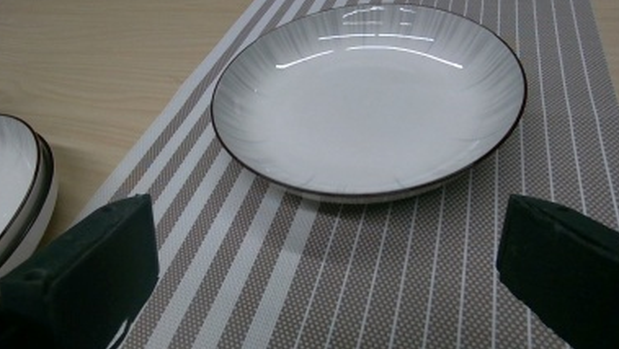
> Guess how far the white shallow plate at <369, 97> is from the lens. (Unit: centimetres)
25.0 centimeters
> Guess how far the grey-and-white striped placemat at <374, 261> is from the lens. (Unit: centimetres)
17.4 centimeters
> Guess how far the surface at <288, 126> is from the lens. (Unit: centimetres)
24.2 centimeters
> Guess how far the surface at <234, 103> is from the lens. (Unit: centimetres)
23.6 centimeters
